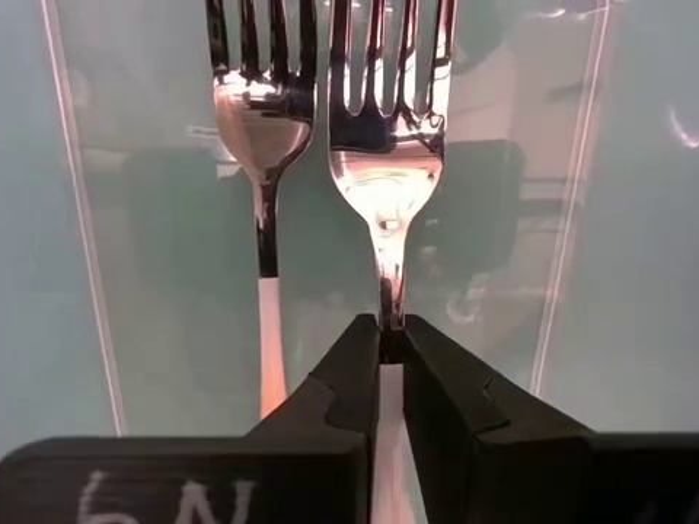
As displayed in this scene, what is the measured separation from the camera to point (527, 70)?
104 mm

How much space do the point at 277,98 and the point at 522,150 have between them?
58 millimetres

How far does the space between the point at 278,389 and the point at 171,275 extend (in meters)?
0.040

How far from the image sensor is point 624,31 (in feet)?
0.336

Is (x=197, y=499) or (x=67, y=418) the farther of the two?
(x=67, y=418)

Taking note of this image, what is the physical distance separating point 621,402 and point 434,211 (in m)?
0.084

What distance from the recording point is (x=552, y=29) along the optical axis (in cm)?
10.1

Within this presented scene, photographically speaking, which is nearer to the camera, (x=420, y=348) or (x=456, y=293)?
(x=420, y=348)

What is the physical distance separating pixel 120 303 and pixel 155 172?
0.036 metres

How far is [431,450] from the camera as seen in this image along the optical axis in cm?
8.0

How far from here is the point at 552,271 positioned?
12.2 cm

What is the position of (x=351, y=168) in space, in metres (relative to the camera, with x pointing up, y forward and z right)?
(0.019, 0.098, 0.000)

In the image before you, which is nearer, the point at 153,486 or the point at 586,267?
the point at 153,486

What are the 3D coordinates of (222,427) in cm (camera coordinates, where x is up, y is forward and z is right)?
(-4.7, 13.5, -3.6)

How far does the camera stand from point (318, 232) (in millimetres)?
115

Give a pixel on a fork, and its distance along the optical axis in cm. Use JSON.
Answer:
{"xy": [385, 160], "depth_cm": 9.7}

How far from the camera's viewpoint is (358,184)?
0.326ft

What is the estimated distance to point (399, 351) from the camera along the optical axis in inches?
3.95
